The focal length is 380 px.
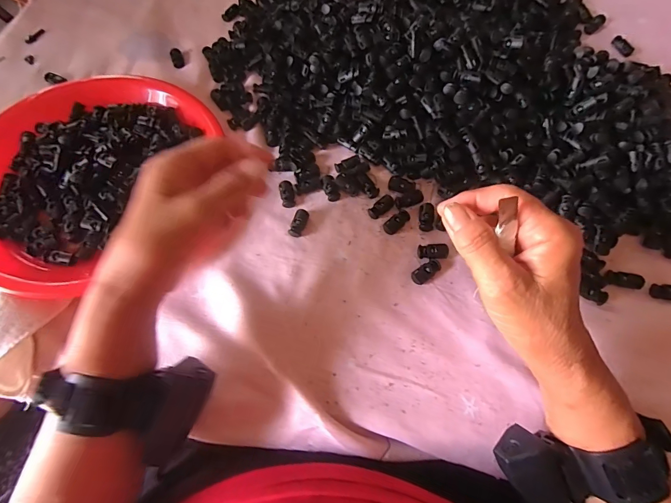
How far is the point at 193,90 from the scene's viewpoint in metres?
0.45

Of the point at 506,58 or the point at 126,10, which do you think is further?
the point at 126,10

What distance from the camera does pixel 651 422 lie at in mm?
242

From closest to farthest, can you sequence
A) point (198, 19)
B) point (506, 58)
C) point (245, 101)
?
point (506, 58) < point (245, 101) < point (198, 19)

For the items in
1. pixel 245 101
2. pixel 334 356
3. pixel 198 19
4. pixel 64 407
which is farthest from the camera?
pixel 198 19

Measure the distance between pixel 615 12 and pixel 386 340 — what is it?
49.9 cm

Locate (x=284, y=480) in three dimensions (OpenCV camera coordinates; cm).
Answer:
(-3.6, 16.3, 26.8)

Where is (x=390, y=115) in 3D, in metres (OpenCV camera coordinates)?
(0.057, -0.140, 0.387)

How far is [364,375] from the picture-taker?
1.031ft

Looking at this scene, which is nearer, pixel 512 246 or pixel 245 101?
pixel 512 246

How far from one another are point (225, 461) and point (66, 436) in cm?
13.7

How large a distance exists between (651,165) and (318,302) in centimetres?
33.5

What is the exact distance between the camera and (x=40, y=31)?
491 mm

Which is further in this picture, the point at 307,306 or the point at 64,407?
the point at 307,306

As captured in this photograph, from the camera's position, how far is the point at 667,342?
0.31m

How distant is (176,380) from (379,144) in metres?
0.28

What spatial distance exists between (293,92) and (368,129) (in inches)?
3.96

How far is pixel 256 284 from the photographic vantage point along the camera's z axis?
0.35 metres

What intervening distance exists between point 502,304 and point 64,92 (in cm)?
48.0

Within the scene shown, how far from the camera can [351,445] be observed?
29.5 cm

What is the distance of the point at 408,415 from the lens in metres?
0.30

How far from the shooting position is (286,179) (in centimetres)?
39.5

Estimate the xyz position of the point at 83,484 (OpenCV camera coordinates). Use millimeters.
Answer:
(-157, 145, 234)
